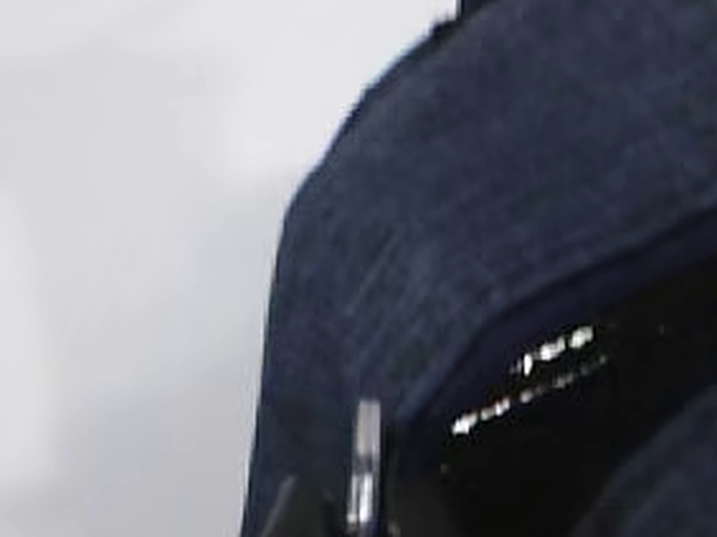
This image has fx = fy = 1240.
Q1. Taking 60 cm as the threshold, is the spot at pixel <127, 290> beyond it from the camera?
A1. No

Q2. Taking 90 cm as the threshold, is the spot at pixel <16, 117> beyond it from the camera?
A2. No

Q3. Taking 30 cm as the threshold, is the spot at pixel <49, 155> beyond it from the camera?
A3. Yes

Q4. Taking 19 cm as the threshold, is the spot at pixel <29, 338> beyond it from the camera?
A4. Yes

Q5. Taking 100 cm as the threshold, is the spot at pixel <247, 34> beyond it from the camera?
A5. No

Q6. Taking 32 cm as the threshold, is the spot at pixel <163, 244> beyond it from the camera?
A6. Yes

